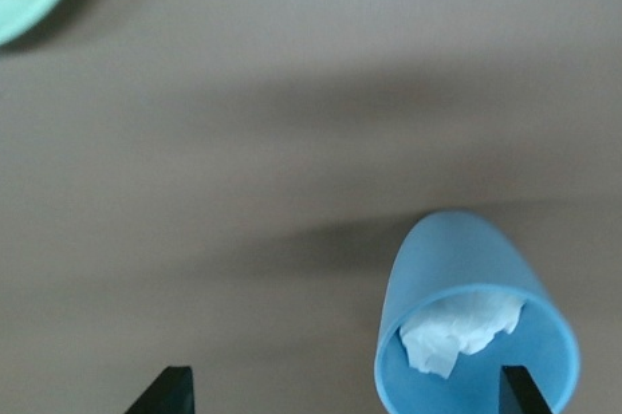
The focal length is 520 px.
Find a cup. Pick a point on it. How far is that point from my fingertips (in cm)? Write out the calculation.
Where the fingertips would meet: pixel (348, 377), depth ≈ 16.4 cm
Cup: pixel (452, 255), depth ≈ 23.0 cm
Ahead = object depth - fingertip depth = 23.0 - 16.4 = 6.6 cm
Right of the fingertips ≈ 4.2 cm
Down from the fingertips ≈ -3.0 cm
Total distance = √(ahead² + right² + down²) = √(6.6² + 4.2² + (-3.0)²) = 8.4 cm
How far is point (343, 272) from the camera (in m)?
0.304
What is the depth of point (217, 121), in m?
0.275
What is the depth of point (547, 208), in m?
0.289
